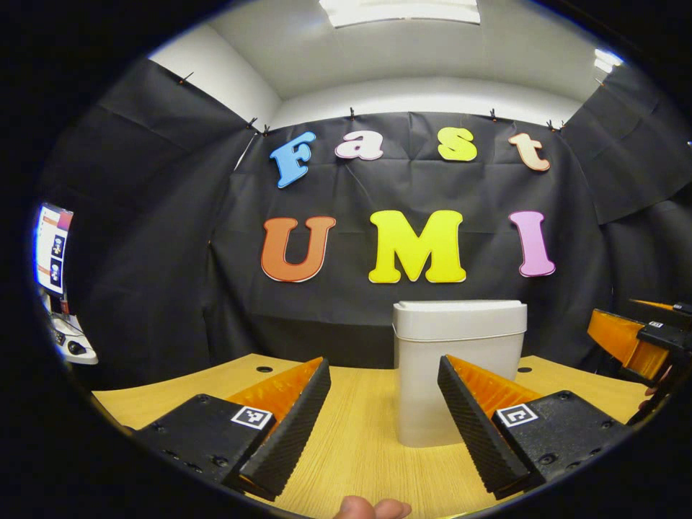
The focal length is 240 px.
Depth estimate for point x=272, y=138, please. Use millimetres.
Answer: 989 mm.
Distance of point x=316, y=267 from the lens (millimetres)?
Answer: 807 mm.
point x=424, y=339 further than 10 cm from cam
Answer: Yep.
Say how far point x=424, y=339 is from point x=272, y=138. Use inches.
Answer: 47.3 in.
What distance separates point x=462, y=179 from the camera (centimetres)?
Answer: 75.6 cm.
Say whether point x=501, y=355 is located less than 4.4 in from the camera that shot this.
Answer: Nope.
